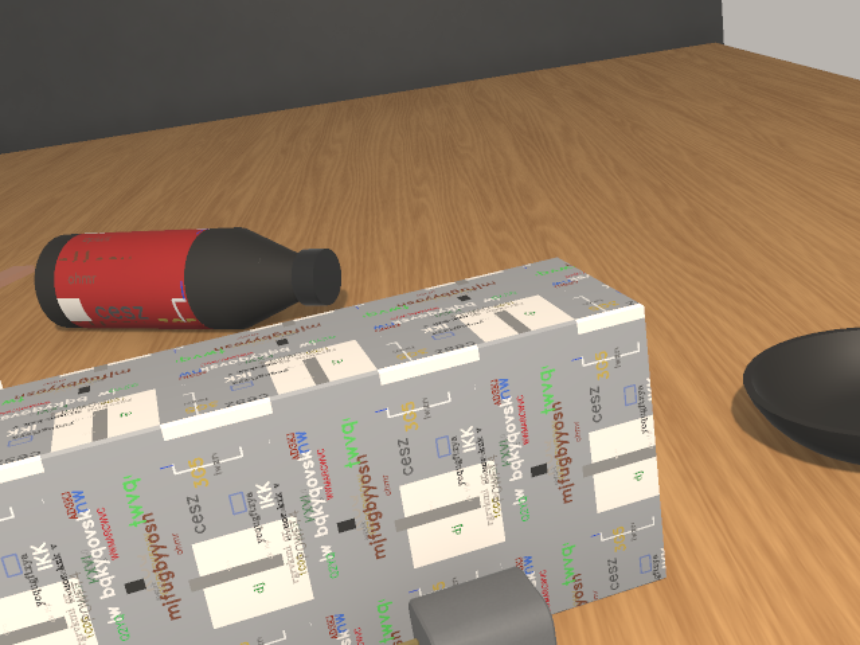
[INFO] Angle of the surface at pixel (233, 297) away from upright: 6 deg
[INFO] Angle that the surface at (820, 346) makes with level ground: 63 deg
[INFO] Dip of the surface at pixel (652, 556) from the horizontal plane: 90 deg
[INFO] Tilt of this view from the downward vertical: 70 deg
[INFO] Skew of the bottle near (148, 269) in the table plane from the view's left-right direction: 23 deg
